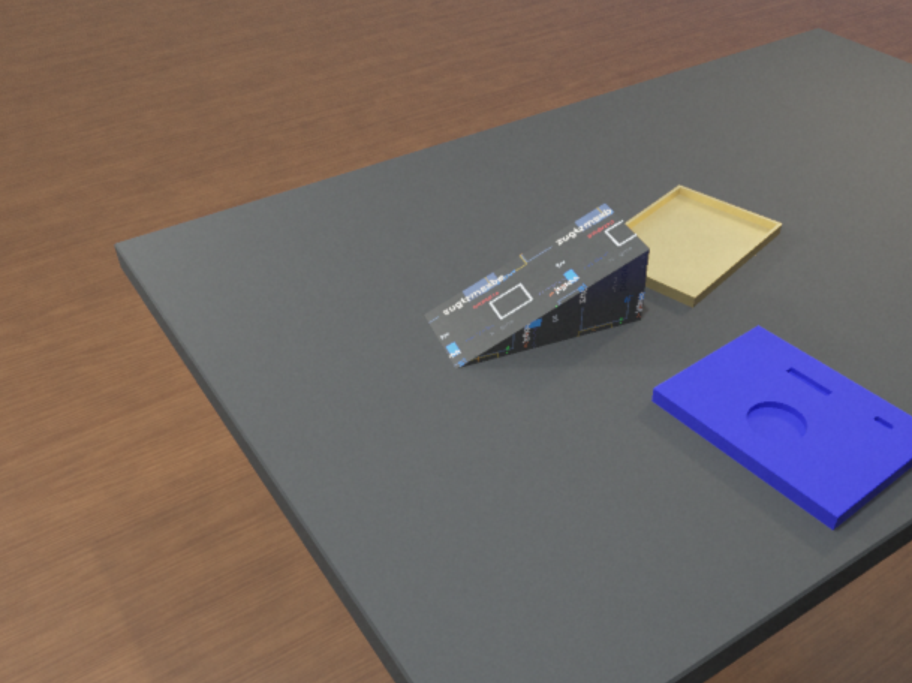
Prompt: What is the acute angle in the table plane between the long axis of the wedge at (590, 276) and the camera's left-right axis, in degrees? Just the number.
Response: 21

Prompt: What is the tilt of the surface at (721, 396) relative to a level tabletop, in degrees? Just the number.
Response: 0

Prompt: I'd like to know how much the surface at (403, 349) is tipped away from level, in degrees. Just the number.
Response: 0

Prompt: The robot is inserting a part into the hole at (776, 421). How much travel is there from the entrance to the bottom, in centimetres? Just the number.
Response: 0.6

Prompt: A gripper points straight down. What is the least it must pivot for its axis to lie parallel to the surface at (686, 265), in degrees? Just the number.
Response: 90

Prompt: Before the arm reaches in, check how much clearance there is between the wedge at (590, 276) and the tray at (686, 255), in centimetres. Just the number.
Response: 0.9

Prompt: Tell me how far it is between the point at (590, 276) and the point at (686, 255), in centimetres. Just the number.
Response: 15.4

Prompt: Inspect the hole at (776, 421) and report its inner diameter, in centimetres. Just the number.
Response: 4.4

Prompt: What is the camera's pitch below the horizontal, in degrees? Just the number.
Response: 39

